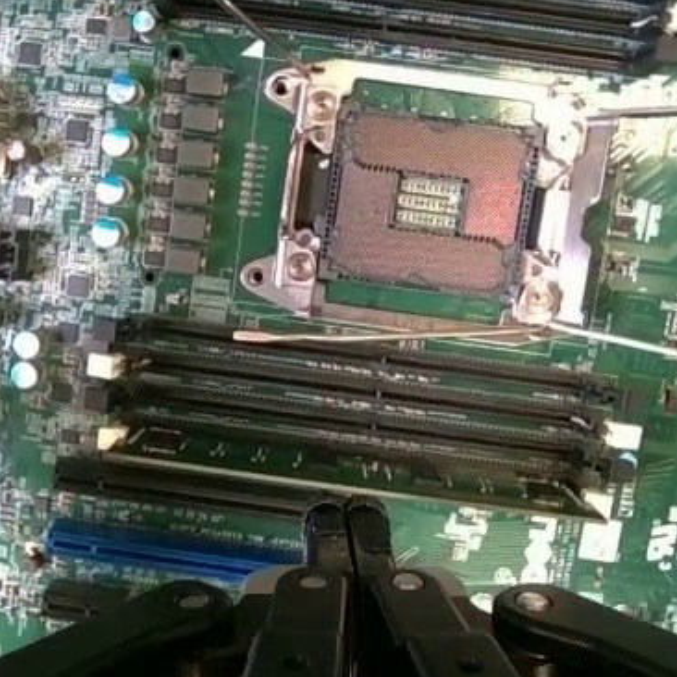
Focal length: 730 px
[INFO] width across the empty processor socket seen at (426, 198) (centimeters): 5.7
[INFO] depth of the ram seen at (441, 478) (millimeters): 209
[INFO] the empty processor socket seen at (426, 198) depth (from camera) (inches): 8.4
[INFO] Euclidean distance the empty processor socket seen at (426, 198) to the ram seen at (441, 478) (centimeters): 8.1
